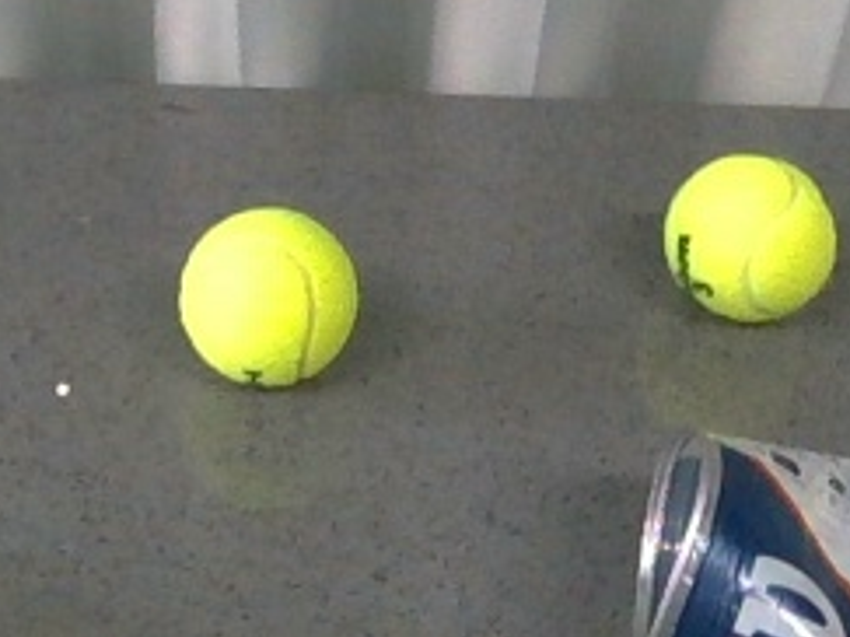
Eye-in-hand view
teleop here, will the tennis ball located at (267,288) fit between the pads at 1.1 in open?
nope
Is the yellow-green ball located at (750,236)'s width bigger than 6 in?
nope
